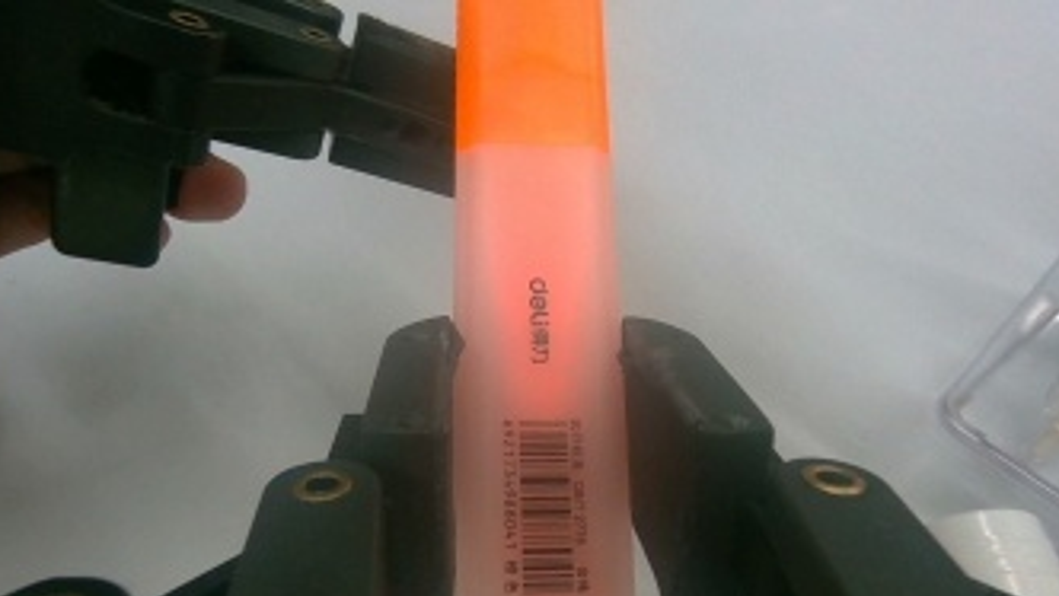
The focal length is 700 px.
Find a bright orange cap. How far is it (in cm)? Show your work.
Position in the image: (531, 39)
Edges: (457, 74), (604, 74)
Size in pixels = 604 − 457 = 147 px
Real size ≈ 2.2 cm
Depth = focal length × real size ÷ size in pixels = 700 × 2.2 ÷ 147 = 10.5 cm
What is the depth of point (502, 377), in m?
0.096
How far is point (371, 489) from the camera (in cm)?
7.1
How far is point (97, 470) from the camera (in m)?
0.183
